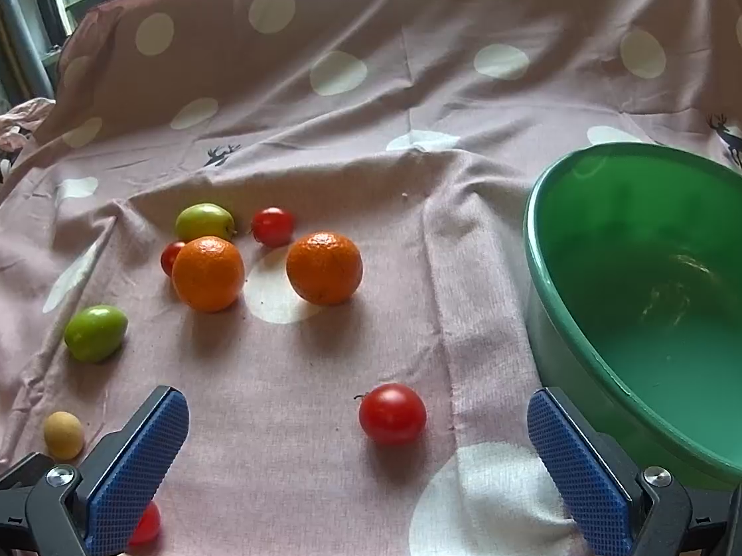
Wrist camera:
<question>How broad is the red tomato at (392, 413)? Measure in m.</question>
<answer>I'd say 0.028 m.</answer>
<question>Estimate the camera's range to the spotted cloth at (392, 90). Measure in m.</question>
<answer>The depth is 0.402 m.</answer>
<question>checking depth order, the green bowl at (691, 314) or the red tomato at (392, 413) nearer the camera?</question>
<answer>The red tomato, by the look of it.</answer>
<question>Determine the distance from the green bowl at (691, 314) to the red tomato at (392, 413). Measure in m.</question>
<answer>I'd say 0.194 m.</answer>
